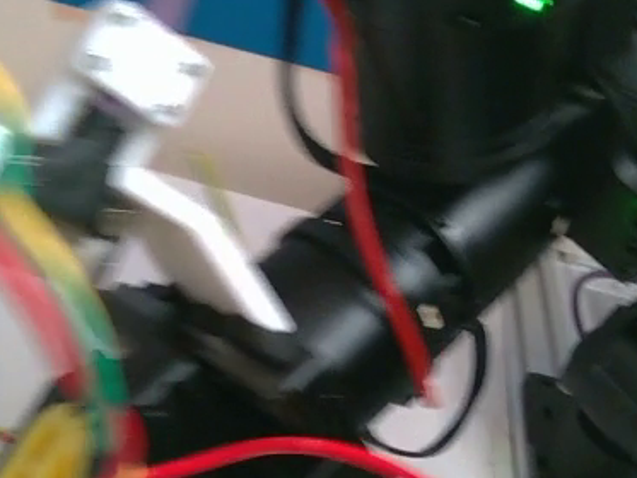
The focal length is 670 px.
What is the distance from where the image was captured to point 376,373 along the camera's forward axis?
0.165m

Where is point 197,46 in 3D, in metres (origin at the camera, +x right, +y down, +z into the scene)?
(-0.117, -0.184, 0.664)

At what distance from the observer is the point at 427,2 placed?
145 mm

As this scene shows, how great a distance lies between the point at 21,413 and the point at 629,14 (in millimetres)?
405

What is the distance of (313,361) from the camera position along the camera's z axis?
13.6 cm

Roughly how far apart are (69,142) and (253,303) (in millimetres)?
50

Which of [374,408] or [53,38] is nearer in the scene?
[374,408]

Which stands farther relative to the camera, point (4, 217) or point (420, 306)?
point (420, 306)

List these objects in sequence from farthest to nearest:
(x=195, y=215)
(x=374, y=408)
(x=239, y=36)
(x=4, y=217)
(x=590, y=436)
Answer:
(x=239, y=36) → (x=590, y=436) → (x=374, y=408) → (x=195, y=215) → (x=4, y=217)

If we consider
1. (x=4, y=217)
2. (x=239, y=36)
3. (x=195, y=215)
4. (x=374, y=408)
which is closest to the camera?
(x=4, y=217)

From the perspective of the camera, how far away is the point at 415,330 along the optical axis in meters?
0.171

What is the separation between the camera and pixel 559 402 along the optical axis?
488 mm

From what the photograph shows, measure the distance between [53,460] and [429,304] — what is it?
0.099m

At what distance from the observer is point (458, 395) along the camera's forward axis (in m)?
0.518

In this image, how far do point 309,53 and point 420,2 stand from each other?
20.58 inches

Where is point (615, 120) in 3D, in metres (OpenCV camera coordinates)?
(0.079, -0.031, 0.183)

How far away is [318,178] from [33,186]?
1.980 ft

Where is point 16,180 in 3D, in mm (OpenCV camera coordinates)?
(-54, -10, 119)

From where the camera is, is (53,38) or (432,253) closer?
(432,253)

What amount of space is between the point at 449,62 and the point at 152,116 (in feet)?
0.222

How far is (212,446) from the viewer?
0.489 feet

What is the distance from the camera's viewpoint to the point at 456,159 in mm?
169

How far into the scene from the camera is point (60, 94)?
0.400 feet
